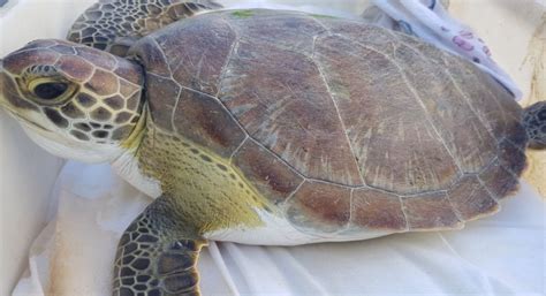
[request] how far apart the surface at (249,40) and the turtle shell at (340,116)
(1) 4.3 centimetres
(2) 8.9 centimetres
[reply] 2
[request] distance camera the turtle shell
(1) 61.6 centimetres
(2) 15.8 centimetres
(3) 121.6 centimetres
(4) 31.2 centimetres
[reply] 1
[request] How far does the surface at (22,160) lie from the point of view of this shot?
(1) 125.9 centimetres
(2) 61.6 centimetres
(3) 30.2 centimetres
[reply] 2
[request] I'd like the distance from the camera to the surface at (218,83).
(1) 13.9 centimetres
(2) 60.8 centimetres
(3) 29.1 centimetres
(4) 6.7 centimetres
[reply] 2
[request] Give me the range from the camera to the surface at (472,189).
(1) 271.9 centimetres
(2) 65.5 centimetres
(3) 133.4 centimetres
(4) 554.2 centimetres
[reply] 2
